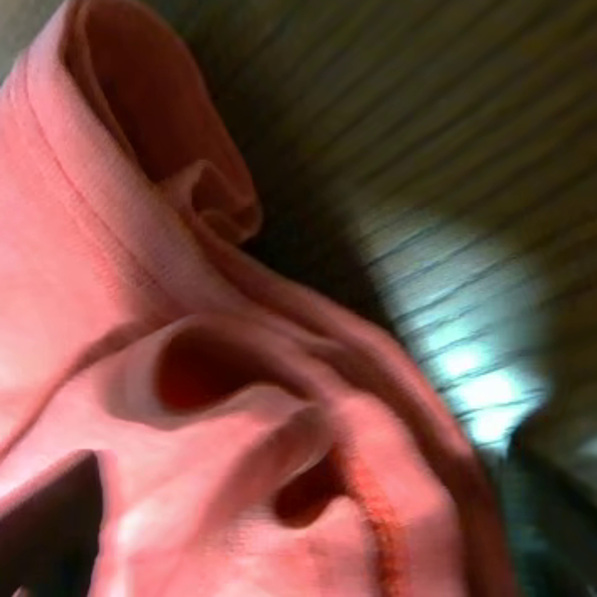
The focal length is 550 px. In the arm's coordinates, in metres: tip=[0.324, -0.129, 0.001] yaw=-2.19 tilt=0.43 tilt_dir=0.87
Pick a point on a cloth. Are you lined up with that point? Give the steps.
Cloth: pixel (58, 322)
Where the gripper would land: (300, 492)
Gap right in the image ≈ -0.057 m
Gap up in the image ≈ 0.020 m
Image right, in the arm's axes = (cos(yaw), sin(yaw)) = (cos(-2.19), sin(-2.19)) = (-0.580, -0.814)
Image up, in the arm's axes = (-sin(yaw), cos(yaw)) = (0.814, -0.580)
Move = gap right × image right + gap up × image up = -0.057 × (-0.580, -0.814) + 0.020 × (0.814, -0.580) = (0.049, 0.035) m
New position = tip + move = (0.324, -0.129) + (0.049, 0.035) = (0.373, -0.094) m
Distance to move = √(0.049² + 0.035²) = 0.060 m
Lined up (within 0.02 m)? 0.060 ≥ 0.02, so no
